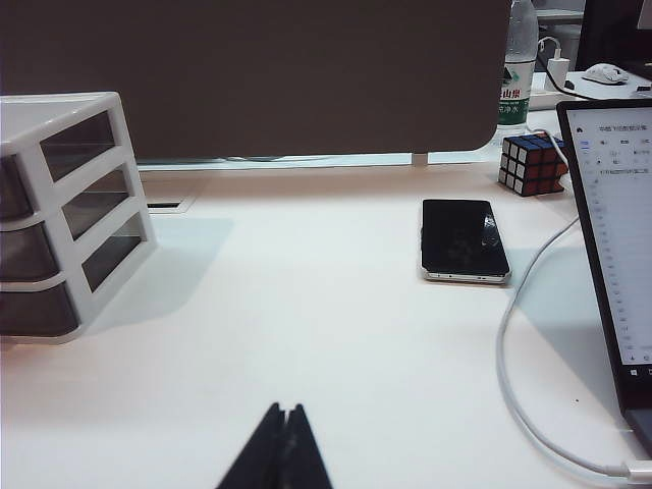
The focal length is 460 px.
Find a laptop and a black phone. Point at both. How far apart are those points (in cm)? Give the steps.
Laptop: pixel (612, 254), depth ≈ 28.1 cm
Black phone: pixel (464, 238), depth ≈ 45.3 cm
Offset across the image ≈ 4.2 cm
Depth offset = 45.3 - 28.1 = 17.2 cm
Total distance = √(offset across the image² + depth offset²) = √(4.2² + 17.2²) = 17.7 cm
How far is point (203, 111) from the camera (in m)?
0.634
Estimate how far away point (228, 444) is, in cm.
27.1
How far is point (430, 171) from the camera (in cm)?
64.4
